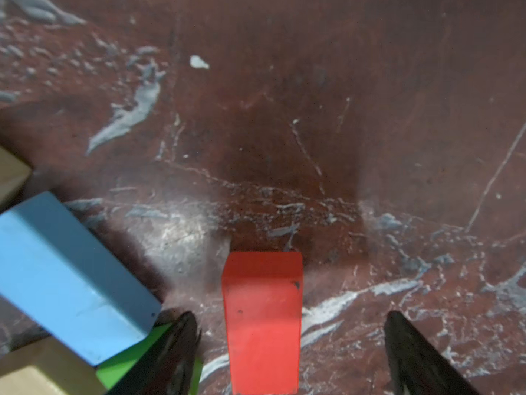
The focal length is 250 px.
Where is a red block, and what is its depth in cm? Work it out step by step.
Location: (262, 278)
Edges: (226, 323), (300, 323)
Size in pixels = 300 - 226 = 74 px
Actual size ≈ 2.9 cm
Distance from the camera = focal length · actual size / size in pixels = 250 · 2.9 / 74 = 9.8 cm
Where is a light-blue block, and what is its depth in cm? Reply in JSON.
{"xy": [34, 255], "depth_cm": 8.1}
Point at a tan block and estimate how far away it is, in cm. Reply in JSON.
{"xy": [42, 375], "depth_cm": 10.2}
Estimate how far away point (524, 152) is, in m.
0.093
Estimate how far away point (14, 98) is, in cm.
7.9
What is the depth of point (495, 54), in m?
0.080
